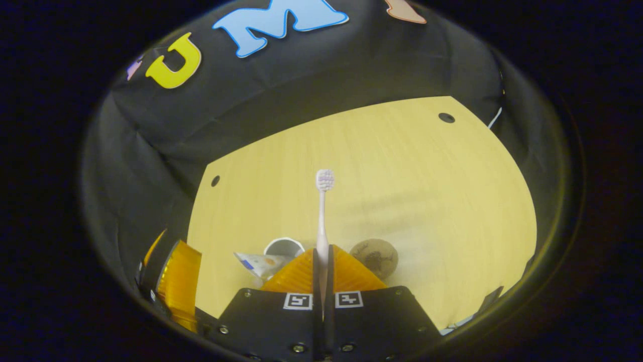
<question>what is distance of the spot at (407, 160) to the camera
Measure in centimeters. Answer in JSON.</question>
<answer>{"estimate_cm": 31.5}</answer>
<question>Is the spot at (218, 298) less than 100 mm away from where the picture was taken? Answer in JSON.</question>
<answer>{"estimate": false}</answer>
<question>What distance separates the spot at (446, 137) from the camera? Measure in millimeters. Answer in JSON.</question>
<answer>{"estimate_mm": 297}</answer>
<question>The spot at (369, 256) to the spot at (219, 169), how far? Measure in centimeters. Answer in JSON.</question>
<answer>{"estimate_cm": 69.2}</answer>
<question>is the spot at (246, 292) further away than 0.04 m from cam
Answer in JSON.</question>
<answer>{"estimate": true}</answer>
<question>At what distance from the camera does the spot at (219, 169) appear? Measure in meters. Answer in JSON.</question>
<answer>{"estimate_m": 0.631}</answer>
